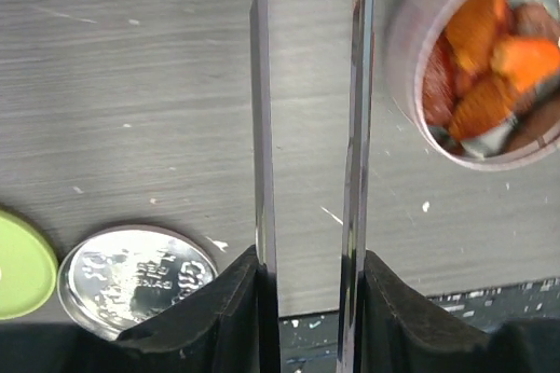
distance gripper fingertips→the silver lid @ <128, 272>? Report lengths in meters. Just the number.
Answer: 0.282
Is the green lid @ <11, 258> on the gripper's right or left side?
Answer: left
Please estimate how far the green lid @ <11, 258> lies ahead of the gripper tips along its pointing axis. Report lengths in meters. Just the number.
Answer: 0.100
